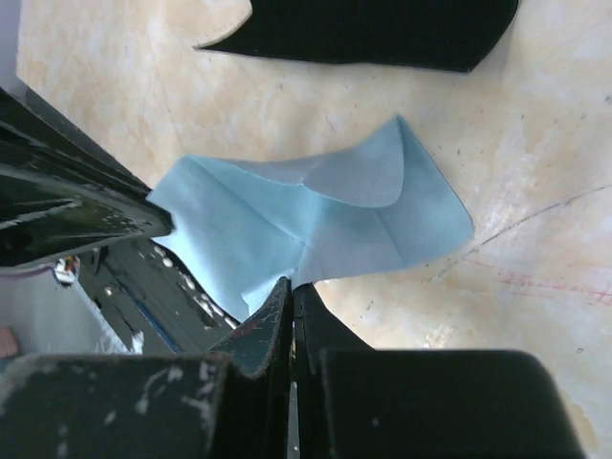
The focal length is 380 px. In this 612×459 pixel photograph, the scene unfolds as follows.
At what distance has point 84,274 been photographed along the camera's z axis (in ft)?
1.336

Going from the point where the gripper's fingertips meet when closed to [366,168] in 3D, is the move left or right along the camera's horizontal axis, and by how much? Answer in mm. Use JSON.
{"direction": "right", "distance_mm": 31}

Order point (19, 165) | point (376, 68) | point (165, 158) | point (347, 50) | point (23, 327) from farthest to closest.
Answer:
point (23, 327) → point (165, 158) → point (376, 68) → point (347, 50) → point (19, 165)

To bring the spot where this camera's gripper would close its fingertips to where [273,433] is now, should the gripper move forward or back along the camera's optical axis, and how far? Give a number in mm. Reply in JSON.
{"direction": "back", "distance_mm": 90}

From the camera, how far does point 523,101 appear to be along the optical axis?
15.0 centimetres

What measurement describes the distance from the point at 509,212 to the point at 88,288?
1.352ft

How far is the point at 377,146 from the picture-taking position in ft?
0.608

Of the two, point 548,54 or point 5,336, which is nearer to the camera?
point 548,54

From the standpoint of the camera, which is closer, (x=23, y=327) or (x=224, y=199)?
(x=224, y=199)

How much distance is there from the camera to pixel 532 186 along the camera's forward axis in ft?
0.493

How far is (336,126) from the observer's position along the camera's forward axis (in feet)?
0.677

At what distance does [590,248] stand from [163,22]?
0.330m

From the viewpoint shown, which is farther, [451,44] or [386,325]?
[386,325]

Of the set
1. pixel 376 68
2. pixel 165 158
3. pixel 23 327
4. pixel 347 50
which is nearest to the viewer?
pixel 347 50

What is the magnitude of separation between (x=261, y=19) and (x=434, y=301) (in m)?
0.192

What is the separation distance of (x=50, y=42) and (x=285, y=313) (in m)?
0.532

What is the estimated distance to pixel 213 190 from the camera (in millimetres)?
162

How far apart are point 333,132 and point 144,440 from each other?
195 mm

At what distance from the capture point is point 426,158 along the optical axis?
0.175 m

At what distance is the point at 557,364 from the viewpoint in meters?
0.148

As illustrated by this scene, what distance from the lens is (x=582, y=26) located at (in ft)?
0.451

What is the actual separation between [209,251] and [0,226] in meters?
0.085

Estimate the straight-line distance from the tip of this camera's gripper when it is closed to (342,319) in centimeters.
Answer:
7.2

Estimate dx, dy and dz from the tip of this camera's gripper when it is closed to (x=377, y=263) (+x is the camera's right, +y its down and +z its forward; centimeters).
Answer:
(3.6, -0.6, 2.3)

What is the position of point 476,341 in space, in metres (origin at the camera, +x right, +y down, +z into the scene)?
(0.076, 0.049, 0.167)

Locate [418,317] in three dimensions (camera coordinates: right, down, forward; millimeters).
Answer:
(55, 42, 183)

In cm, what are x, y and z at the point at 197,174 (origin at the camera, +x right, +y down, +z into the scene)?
(-4.6, -2.5, 15.9)
